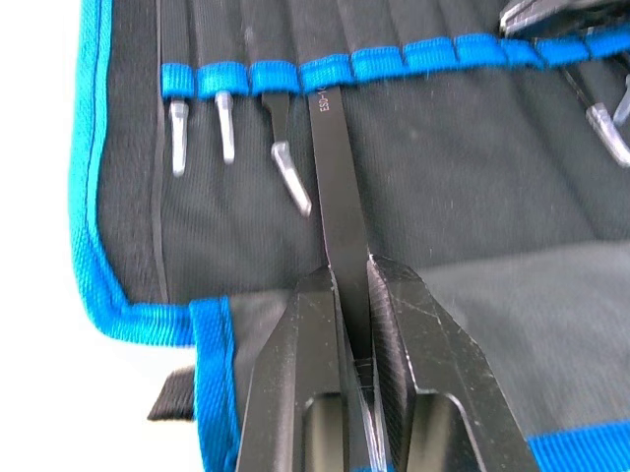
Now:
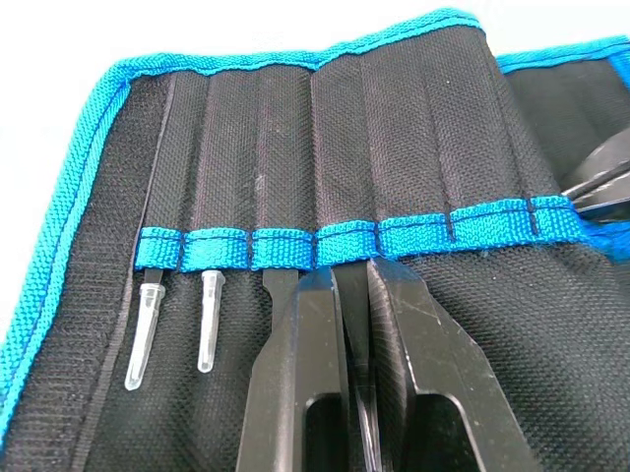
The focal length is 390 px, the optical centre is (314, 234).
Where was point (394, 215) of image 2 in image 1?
[362, 48]
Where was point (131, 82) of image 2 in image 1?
out of view
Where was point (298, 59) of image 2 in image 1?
out of view
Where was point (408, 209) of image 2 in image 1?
[372, 43]
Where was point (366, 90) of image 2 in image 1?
out of view
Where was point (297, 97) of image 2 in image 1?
out of view
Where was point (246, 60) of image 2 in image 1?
out of view
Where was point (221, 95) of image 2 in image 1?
out of view
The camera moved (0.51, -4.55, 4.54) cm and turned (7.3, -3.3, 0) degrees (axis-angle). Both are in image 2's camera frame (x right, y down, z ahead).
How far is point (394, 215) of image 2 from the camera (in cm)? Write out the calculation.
In image 1: (362, 48)
Lens distortion: small
With the camera's turn undone = (362, 48) rotated by (-7.3, 3.3, 0) degrees = (382, 105)
Disparity in y = 105 − 215 = -110 px
Pixels from centre = 105 − 234 = -129 px
Depth = (focal length × move down − pixels from centre × move ahead) ÷ disparity = (390 × (-4.55) − (-129) × 4.54) ÷ (-110) = (-1774.5 − (-585.66)) ÷ (-110) = -1188.84 ÷ (-110) = 10.8 cm
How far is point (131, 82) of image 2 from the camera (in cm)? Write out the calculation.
In image 1: out of view, so can't triangulate
Estimated depth ≈ 13.5 cm
